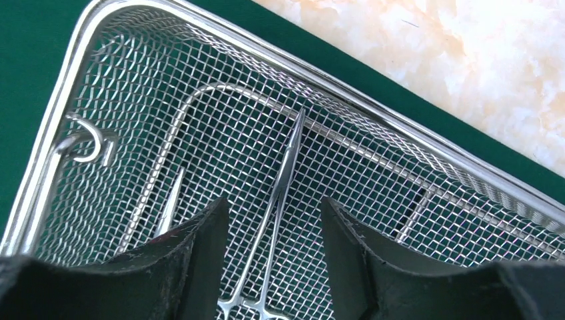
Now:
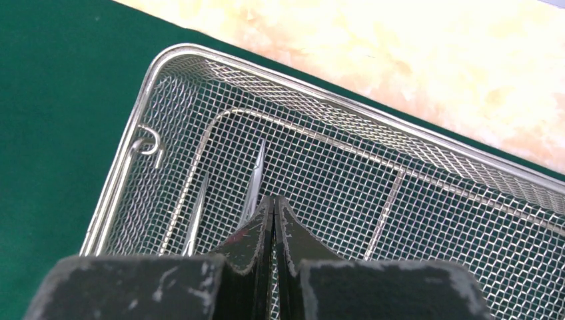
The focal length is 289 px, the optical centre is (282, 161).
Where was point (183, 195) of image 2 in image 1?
[147, 192]
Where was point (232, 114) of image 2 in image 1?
[218, 91]
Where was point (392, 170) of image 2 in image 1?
[419, 188]
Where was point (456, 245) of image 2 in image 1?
hidden
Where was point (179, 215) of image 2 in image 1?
[141, 217]
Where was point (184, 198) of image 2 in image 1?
[148, 196]
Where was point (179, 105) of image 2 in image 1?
[140, 75]
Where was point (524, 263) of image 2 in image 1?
hidden
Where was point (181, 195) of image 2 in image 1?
[144, 192]
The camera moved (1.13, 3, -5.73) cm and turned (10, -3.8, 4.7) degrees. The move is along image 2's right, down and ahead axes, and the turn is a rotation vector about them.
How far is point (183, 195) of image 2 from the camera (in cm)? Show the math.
In image 1: (147, 192)
Lens distortion: small
Corrected for the turn = (147, 192) rotated by (-10, 3.8, -4.7) degrees = (170, 253)
Shift in y = 253 - 195 = 58 px
Pixels from centre = 253 - 161 = 92 px
Depth = (focal length × move down - pixels from centre × move ahead) / shift = (289 × 3 - 92 × (-5.73)) / 58 = (867 - (-527.16)) / 58 = 1394.16 / 58 = 24.0 cm
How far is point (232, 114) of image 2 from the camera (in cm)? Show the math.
In image 1: (218, 91)
Lens distortion: small
Corrected for the turn = (218, 91) rotated by (-10, 3.8, -4.7) degrees = (236, 148)
Shift in y = 148 - 114 = 34 px
Pixels from centre = 148 - 161 = -13 px
Depth = (focal length × move down - pixels from centre × move ahead) / shift = (289 × 3 - (-13) × (-5.73)) / 34 = (867 - 74.49) / 34 = 792.51 / 34 = 23.3 cm
